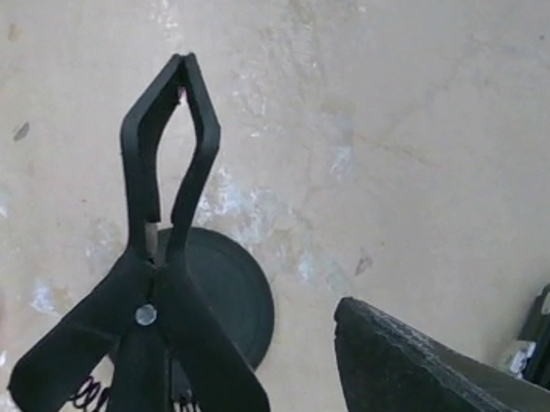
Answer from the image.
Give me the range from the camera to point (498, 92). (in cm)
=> 47.0 cm
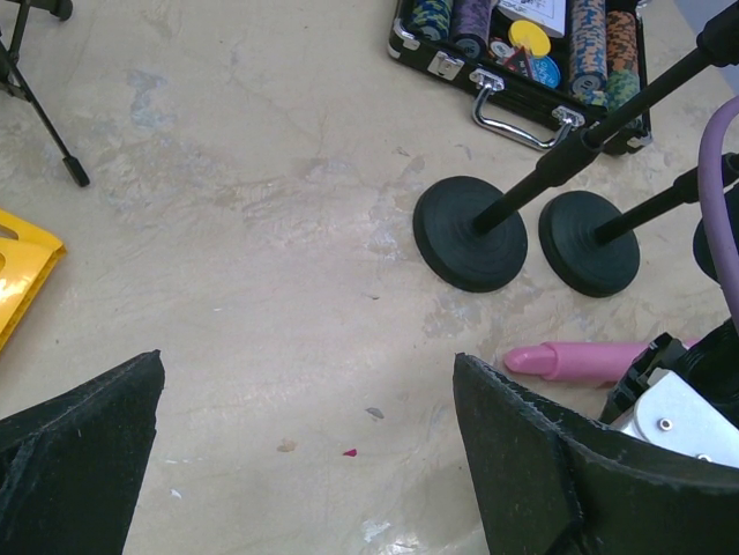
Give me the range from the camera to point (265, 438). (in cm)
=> 33.5 cm
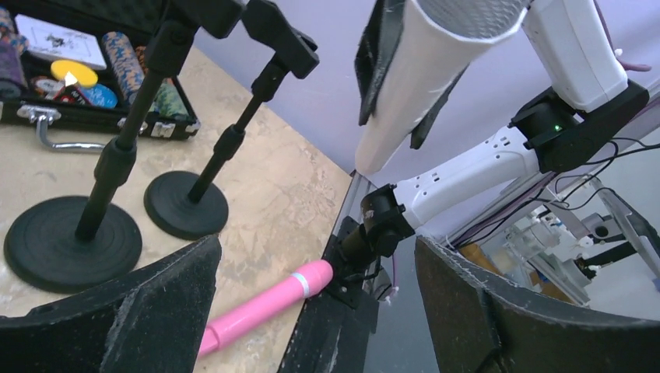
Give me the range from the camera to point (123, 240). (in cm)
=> 35.5 cm
